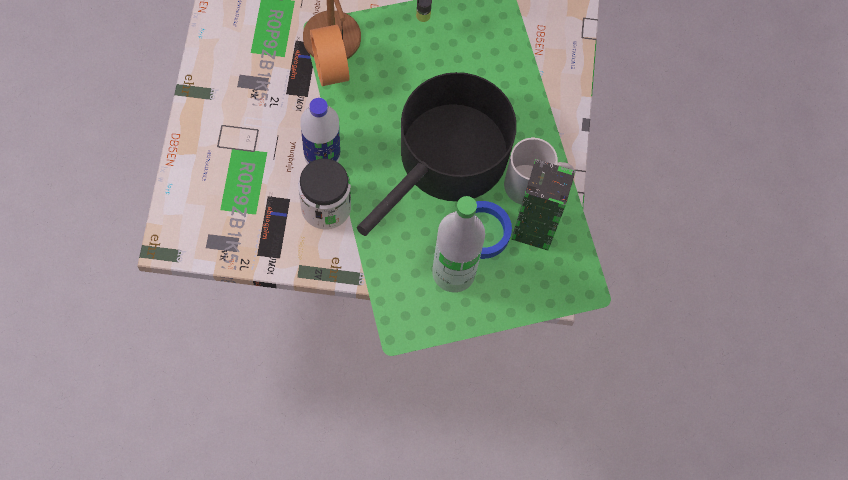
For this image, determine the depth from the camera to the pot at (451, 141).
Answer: 2.26m, roughly.
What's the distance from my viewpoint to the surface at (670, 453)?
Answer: 2.73m.
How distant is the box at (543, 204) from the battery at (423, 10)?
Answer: Best guess: 0.44m.
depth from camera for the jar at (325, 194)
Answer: 2.09m, roughly.
